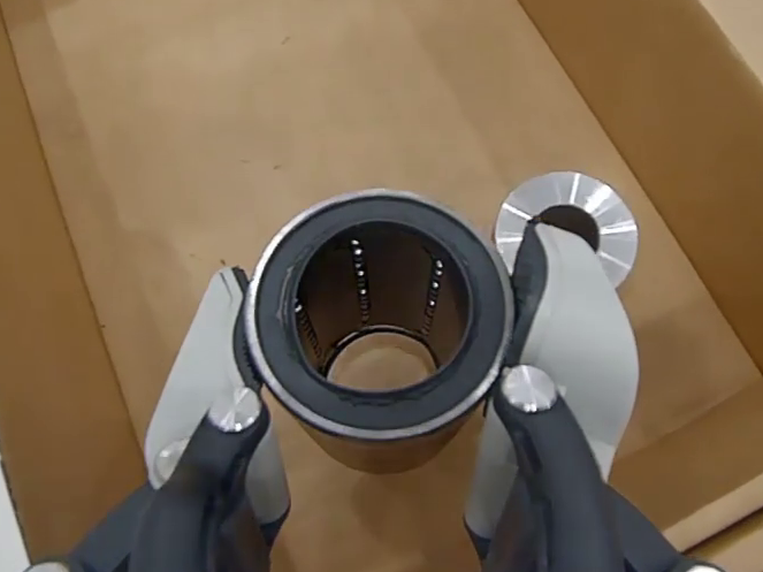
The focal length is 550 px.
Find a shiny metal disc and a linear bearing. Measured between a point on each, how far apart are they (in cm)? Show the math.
Shiny metal disc: at (604, 225), depth ≈ 14.8 cm
Linear bearing: at (380, 407), depth ≈ 10.0 cm
Offset across the image ≈ 7.0 cm
Depth offset = 14.8 − 10.0 = 4.8 cm
Total distance = √(offset across the image² + depth offset²) = √(7.0² + 4.8²) = 8.5 cm
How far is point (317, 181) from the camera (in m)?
0.209
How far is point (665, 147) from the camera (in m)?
0.181
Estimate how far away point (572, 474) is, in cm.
7.7
